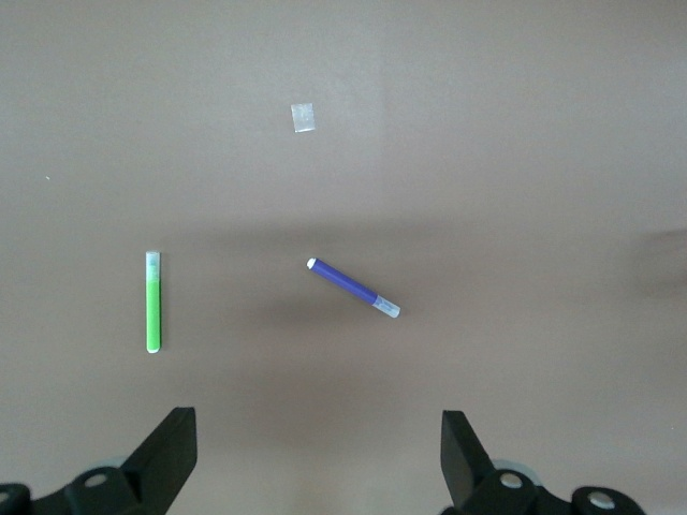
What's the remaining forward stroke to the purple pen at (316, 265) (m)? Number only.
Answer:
0.352
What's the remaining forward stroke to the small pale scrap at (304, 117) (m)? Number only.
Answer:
0.328
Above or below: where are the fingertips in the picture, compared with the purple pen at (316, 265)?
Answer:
below
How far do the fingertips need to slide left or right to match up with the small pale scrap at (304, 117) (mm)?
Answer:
39 to the left
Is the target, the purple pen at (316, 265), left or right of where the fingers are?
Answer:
left
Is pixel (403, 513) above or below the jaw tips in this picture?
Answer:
below
